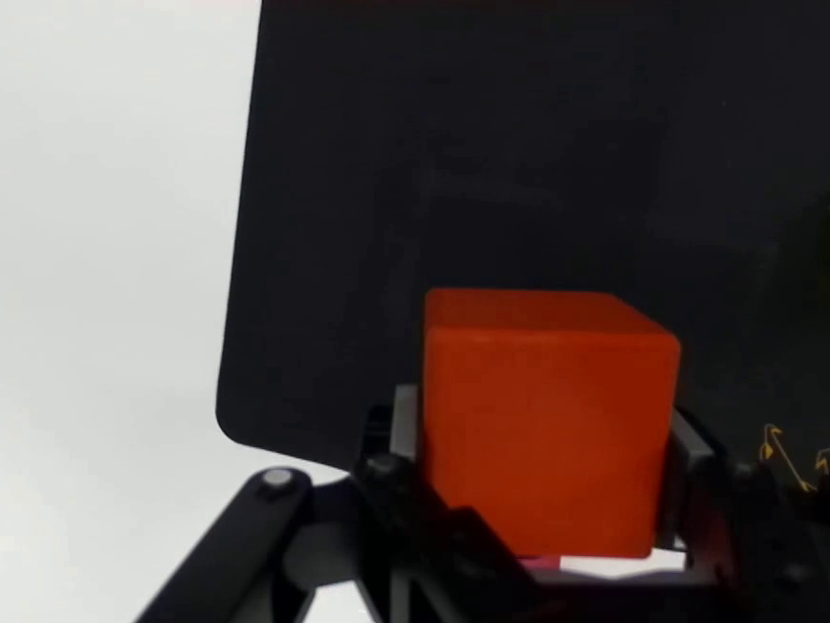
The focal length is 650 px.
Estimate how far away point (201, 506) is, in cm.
40.2
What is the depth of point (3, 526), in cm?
42.6
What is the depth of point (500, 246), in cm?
33.3
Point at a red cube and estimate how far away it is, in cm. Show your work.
Position in the image: (547, 430)
Endpoints: (421, 421), (669, 430)
Span in pixels = sqrt((669 - 421)^2 + (430 - 421)^2) = 248 px
Real span ≈ 5.3 cm
Distance = focal length * real span / span in pixels = 650 * 5.3 / 248 = 13.9 cm
